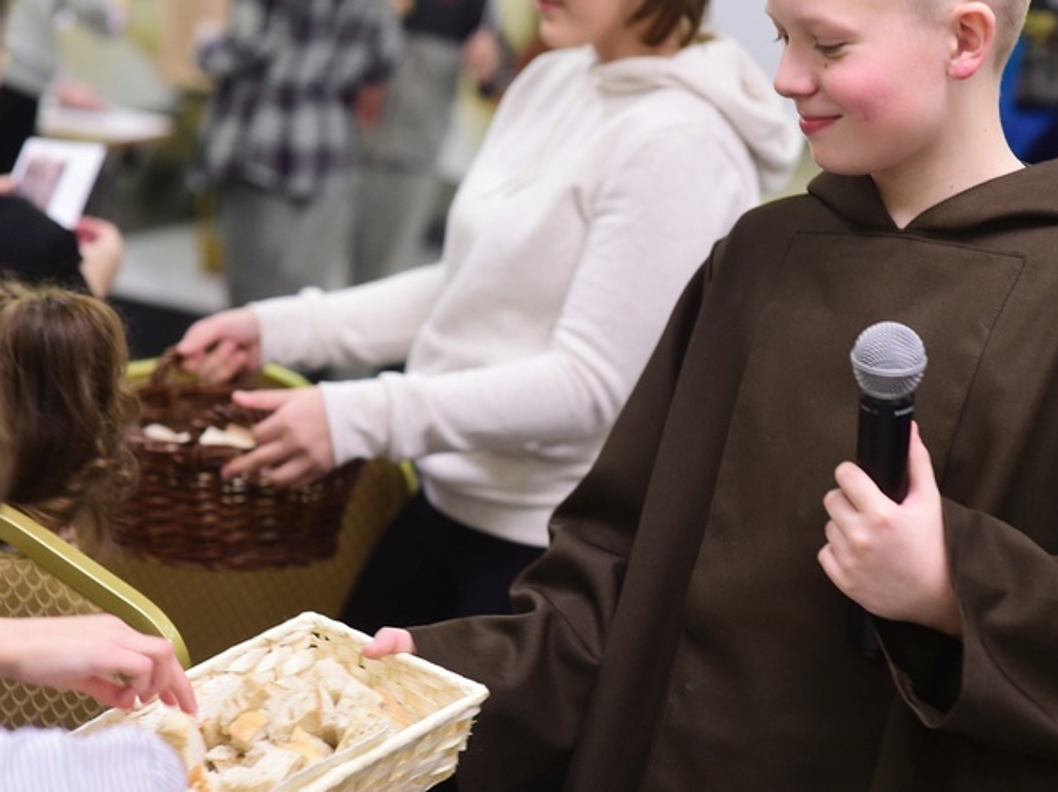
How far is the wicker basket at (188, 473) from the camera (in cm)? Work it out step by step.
Edge pixels: (132, 432), (337, 549)
Actual span ≈ 32.7 cm
Apparent span = sqrt((337 - 132)^2 + (549 - 432)^2) = 236 px
Focal length ≈ 1660 px
Distance = focal length * actual span / apparent span = 1660 * 32.7 / 236 = 230.0 cm
